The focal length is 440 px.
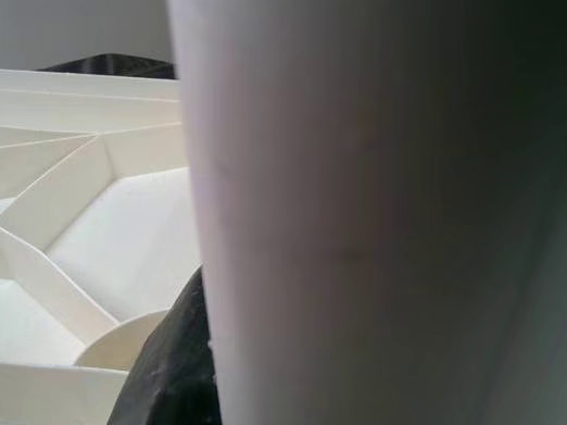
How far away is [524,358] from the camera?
0.07 meters

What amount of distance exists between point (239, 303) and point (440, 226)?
0.03m

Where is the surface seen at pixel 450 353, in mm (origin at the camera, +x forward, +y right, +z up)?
(61, 23, -20)

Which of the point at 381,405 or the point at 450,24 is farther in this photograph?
the point at 381,405

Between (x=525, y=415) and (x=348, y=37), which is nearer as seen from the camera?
(x=348, y=37)

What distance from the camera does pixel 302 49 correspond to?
5.0 centimetres

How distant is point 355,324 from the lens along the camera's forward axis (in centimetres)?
6.0

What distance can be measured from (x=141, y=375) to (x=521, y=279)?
5.8cm

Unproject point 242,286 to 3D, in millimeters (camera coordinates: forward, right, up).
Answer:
(65, -6, -11)

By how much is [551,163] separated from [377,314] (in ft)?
0.10

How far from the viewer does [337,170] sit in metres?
0.05

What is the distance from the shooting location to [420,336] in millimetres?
60

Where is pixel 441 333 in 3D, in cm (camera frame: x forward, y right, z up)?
(6.0, 2.2, -1.6)

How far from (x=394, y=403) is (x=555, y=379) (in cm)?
2.7

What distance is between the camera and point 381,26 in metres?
0.05

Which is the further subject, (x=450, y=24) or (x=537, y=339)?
(x=537, y=339)

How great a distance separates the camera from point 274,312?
0.06 meters

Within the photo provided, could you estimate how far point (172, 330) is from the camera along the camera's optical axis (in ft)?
0.24

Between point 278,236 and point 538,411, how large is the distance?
5.2 cm

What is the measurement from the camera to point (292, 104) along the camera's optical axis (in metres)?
0.05
